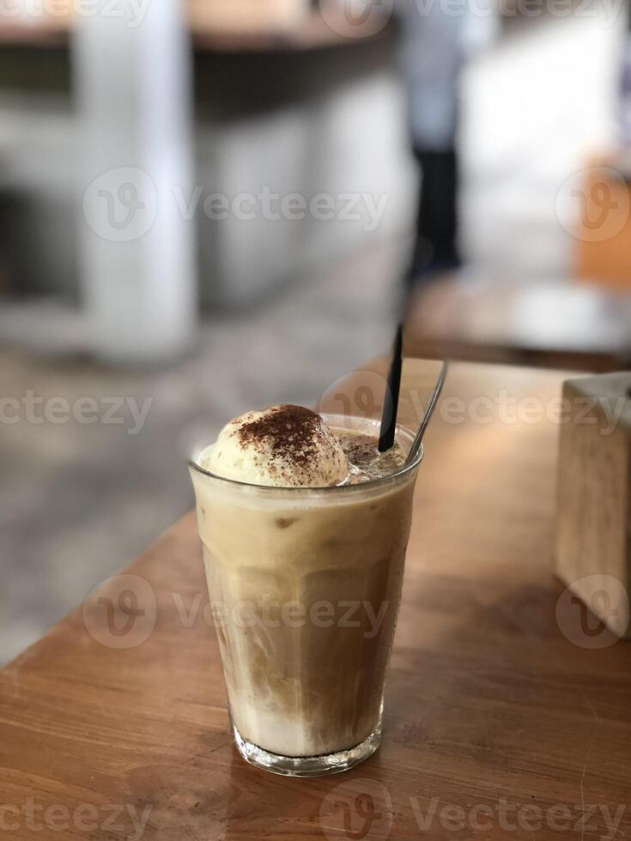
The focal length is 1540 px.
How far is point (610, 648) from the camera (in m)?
0.673
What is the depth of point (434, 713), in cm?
62.8
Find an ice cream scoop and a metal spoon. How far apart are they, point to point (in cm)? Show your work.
Ice cream scoop: pixel (277, 450), depth ≈ 58.0 cm
Metal spoon: pixel (427, 414), depth ≈ 59.6 cm
Offset across the image ≈ 5.9 cm
Depth offset = 59.6 − 58.0 = 1.6 cm
Distance = √(offset across the image² + depth offset²) = √(5.9² + 1.6²) = 6.1 cm
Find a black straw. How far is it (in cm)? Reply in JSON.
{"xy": [392, 394], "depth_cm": 59.8}
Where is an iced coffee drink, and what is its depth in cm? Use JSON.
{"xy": [304, 581], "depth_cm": 57.6}
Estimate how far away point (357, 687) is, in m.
0.598
